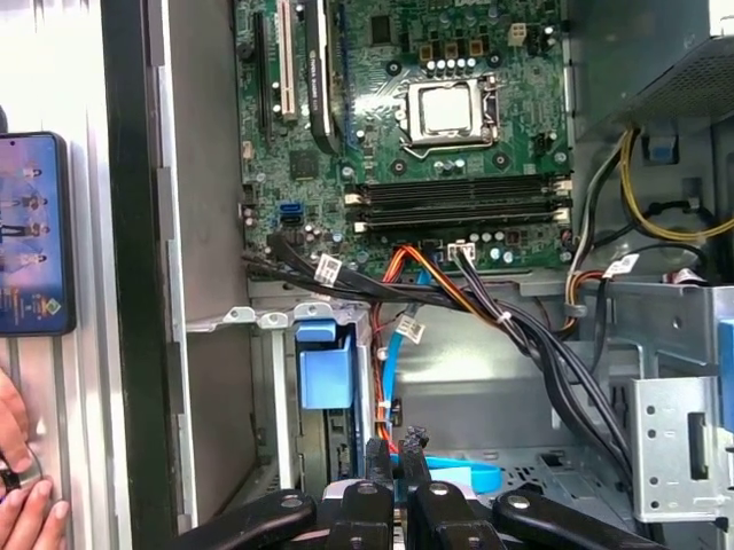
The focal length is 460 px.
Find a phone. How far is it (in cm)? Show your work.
Location: (34, 229)
Edges: (37, 132), (37, 335)
Apparent span = 335 - 132 = 203 px
Actual span ≈ 16.5 cm
Depth = focal length * actual span / apparent span = 460 * 16.5 / 203 = 37.4 cm
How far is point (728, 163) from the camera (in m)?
0.319
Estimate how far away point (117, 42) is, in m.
0.190
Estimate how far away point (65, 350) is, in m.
0.381
